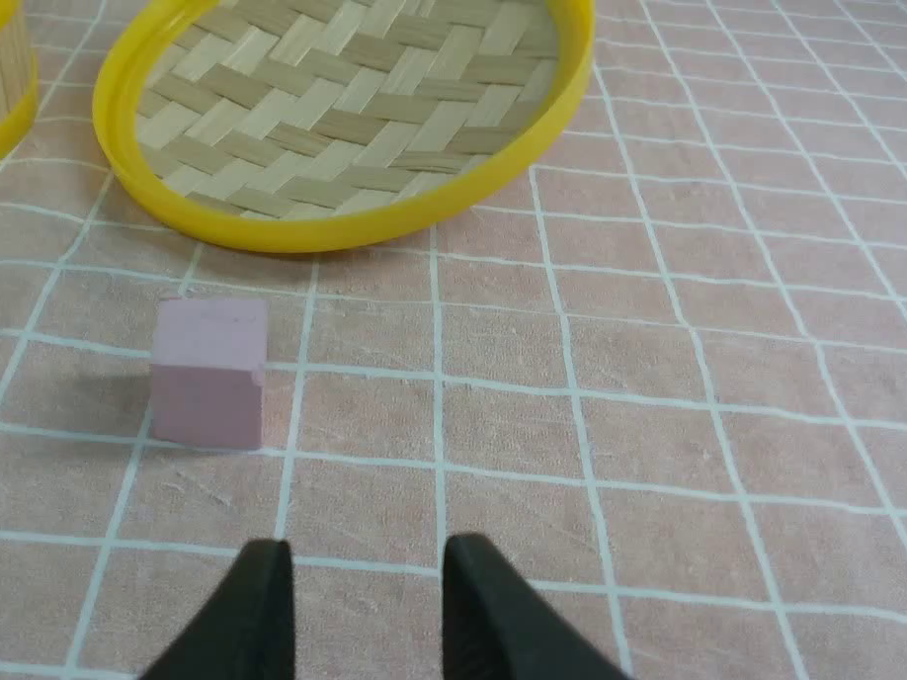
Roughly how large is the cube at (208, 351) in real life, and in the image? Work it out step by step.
Real size ~ 4.7 cm
Edge pixels: (204, 447), (211, 299)
Size in pixels = sqrt((211 - 204)**2 + (447 - 299)**2) = 148 px
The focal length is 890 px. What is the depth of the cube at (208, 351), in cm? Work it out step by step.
Depth = focal length * real size / size in pixels = 890 * 4.7 / 148 = 28.3 cm
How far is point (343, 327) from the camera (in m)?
0.331
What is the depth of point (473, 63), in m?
0.399
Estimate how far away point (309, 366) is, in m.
0.314
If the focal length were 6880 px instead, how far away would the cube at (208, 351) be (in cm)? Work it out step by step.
Depth = focal length * real size / size in pixels = 6880 * 4.7 / 148 = 218.5 cm
